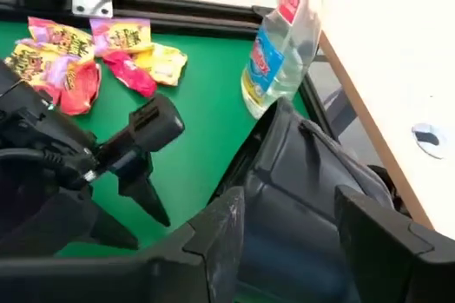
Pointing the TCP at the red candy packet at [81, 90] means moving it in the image up.
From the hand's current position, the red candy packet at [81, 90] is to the left.
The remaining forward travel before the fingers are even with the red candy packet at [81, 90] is 24.3 cm.
